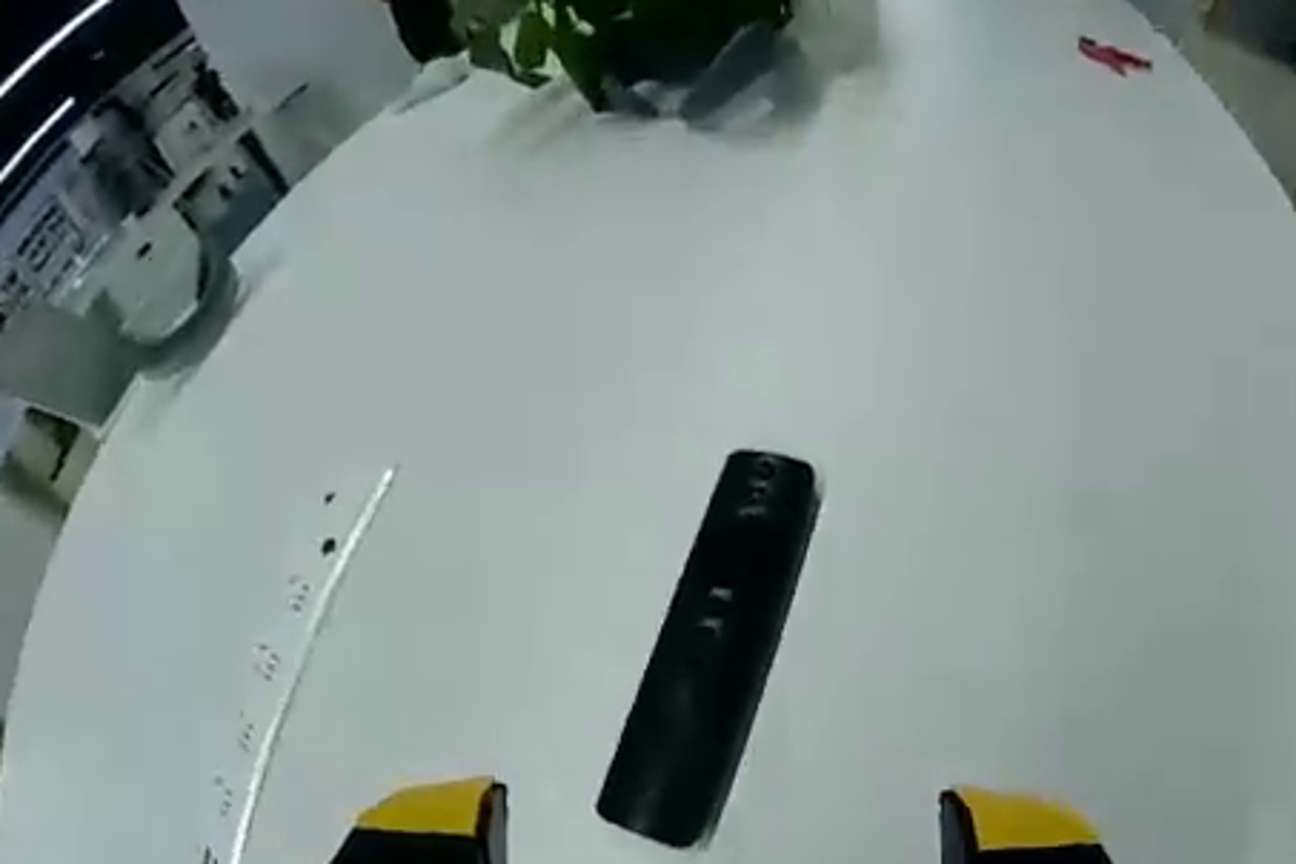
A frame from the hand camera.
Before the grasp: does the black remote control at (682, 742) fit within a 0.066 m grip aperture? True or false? true
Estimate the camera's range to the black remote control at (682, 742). 198 mm
